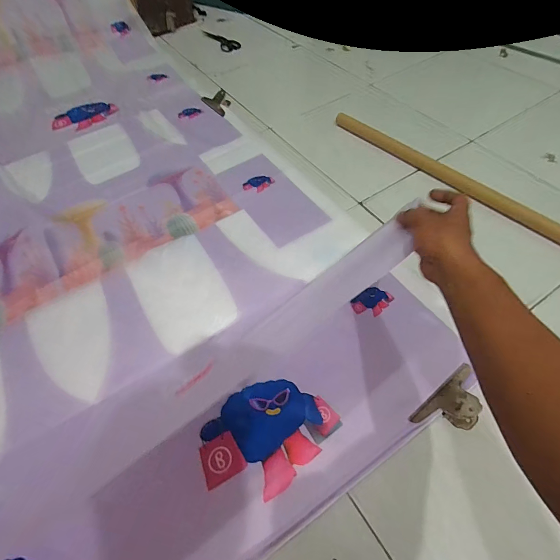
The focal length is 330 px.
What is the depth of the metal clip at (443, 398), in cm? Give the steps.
Opposite edges: (469, 365), (411, 422)
Physical size across the view ≈ 12.7 cm
Apparent size = sqrt((469 - 411)^2 + (422 - 365)^2) = 81 px
Depth = focal length * physical size / apparent size = 330 * 12.7 / 81 = 51.7 cm
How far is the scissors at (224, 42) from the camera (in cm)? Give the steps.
Opposite edges: (203, 33), (241, 46)
Physical size across the view ≈ 15.7 cm
Apparent size = sqrt((241 - 203)^2 + (46 - 33)^2) = 40 px
Depth = focal length * physical size / apparent size = 330 * 15.7 / 40 = 129.5 cm
